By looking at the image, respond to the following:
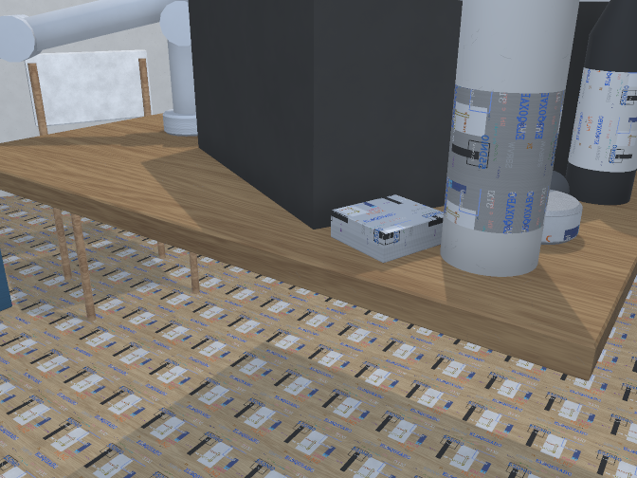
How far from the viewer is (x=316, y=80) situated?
554 millimetres

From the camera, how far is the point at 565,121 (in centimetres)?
72.8

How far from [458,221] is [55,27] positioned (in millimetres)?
750

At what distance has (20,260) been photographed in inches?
98.96

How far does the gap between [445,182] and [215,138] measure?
0.352 m

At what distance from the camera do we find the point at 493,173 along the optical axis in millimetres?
477

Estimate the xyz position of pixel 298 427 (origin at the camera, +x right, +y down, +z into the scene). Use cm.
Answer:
(-5.3, 49.1, 154.6)

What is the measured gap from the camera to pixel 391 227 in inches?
21.10

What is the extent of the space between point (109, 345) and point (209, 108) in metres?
1.282

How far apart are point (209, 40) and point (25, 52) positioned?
0.339 m

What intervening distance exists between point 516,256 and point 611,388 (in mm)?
1442

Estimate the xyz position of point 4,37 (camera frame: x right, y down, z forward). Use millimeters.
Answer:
(-483, -310, 917)

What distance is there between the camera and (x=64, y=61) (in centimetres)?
209.9

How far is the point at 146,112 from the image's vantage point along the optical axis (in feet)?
7.544

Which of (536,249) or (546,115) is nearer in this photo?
(546,115)

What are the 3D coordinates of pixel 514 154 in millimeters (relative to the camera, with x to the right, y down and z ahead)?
(155, -67, 468)

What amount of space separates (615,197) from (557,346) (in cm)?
33.8

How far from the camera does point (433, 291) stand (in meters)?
0.482

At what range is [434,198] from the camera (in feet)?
2.202
